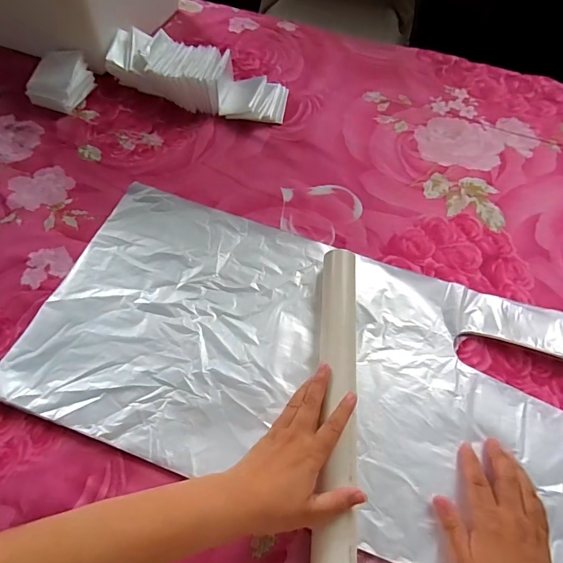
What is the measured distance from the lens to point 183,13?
0.77 m

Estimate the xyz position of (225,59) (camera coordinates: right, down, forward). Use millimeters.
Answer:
(-88, -348, 623)

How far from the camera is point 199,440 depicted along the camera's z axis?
0.40 metres

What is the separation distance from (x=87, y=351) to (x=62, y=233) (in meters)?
0.18

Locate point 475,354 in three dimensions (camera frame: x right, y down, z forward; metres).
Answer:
(0.227, 0.085, 0.465)

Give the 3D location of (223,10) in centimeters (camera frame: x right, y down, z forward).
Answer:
(-11.6, -54.1, 79.3)

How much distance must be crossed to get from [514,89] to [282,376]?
0.67 meters

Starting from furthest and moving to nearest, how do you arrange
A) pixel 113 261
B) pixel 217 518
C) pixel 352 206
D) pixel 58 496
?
pixel 352 206 > pixel 113 261 > pixel 58 496 > pixel 217 518

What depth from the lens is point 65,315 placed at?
455 mm

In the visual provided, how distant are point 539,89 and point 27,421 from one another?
0.92 meters

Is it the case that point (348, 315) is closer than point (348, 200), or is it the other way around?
point (348, 315)

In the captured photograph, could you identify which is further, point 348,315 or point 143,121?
point 143,121

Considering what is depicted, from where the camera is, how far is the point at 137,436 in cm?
39.7

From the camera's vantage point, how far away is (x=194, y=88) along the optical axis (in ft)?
2.00

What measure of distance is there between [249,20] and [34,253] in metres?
0.61

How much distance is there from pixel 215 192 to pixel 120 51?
0.957ft

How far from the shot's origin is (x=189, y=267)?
497 mm

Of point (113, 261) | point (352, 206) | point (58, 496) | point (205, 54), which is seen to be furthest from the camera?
point (205, 54)

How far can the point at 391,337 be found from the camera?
1.531 feet

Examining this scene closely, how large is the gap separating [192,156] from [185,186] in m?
0.06

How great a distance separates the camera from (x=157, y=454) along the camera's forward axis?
39.0 centimetres

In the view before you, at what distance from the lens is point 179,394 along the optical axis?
0.42 metres

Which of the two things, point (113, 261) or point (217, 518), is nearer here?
point (217, 518)
